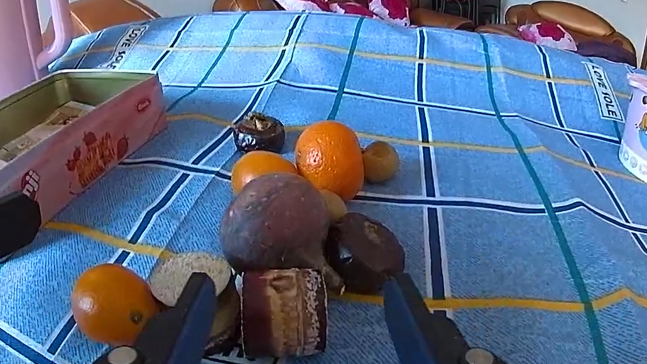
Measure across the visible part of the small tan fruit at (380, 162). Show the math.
Real size ≈ 2.6 cm
Edge pixels: (380, 141), (380, 182)
Size in the image = 182 - 141 = 41 px
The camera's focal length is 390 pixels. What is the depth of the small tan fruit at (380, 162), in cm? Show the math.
Depth = focal length * real size / size in the image = 390 * 2.6 / 41 = 24.7 cm
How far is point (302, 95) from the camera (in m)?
0.357
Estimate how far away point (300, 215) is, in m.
0.151
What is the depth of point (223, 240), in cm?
15.5
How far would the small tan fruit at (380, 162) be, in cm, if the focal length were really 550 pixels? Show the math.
Depth = focal length * real size / size in the image = 550 * 2.6 / 41 = 34.9 cm
